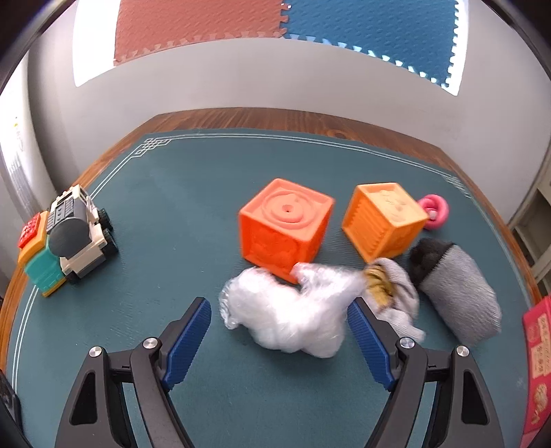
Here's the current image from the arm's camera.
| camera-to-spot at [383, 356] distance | 2.5 inches. |
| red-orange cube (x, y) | [285, 224] |
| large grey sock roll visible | True. |
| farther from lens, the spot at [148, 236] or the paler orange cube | The spot at [148, 236]. |
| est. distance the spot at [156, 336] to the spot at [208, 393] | 2.3 inches. |
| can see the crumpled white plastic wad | True. |
